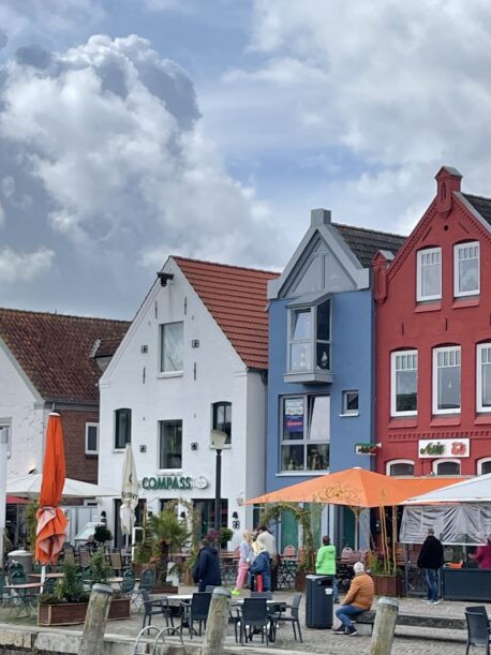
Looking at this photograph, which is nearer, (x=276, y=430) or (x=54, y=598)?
(x=54, y=598)

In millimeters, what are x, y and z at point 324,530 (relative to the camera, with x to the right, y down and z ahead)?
(2369, 6092, 43733)

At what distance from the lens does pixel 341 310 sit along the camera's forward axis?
147ft

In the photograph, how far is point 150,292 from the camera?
50681 millimetres

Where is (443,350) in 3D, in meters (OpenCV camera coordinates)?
(5.71, 0.65, 42.15)

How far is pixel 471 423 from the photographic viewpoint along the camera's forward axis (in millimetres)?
40729

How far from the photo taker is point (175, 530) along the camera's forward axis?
118 ft

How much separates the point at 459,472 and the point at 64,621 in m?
17.3

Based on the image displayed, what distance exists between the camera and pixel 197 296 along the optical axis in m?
48.7

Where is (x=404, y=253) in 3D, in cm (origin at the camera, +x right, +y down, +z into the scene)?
(473, -220, 4342)

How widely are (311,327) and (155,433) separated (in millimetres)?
7953

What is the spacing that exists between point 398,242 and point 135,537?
42.6 ft

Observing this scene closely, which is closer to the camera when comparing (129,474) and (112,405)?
(129,474)

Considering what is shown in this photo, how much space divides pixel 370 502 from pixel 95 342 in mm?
29010

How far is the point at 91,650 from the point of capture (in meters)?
23.6

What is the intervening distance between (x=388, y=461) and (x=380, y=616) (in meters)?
23.3

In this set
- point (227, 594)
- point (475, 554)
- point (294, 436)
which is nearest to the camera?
point (227, 594)

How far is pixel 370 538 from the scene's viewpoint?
41427 millimetres

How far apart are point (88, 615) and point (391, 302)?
21941 millimetres

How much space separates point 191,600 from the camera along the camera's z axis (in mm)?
24667

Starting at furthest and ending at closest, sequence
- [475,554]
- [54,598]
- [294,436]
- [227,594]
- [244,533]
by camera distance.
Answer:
1. [294,436]
2. [475,554]
3. [244,533]
4. [54,598]
5. [227,594]

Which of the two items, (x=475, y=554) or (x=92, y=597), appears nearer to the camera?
(x=92, y=597)

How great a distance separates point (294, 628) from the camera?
25069 mm
